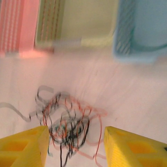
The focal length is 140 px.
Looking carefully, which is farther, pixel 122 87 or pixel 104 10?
pixel 104 10

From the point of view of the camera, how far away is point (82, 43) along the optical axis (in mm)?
261

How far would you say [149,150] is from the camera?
0.07 metres

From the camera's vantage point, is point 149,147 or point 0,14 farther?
point 0,14

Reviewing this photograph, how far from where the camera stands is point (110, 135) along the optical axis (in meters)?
0.08

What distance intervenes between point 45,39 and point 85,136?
0.27 metres

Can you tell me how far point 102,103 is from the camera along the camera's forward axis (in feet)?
1.04

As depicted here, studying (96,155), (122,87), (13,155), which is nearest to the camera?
(13,155)

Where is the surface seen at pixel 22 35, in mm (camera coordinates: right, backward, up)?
(-234, -505, 183)

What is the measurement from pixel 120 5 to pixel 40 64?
305 millimetres

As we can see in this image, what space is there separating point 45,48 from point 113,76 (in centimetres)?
20.9

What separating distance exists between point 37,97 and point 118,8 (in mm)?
341

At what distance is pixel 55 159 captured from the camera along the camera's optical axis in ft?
1.25

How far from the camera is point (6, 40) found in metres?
0.47

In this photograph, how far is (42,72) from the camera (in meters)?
0.43

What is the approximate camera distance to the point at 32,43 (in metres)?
0.47

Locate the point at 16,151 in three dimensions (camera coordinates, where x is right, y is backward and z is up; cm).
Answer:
(-3.0, -6.0, -3.1)
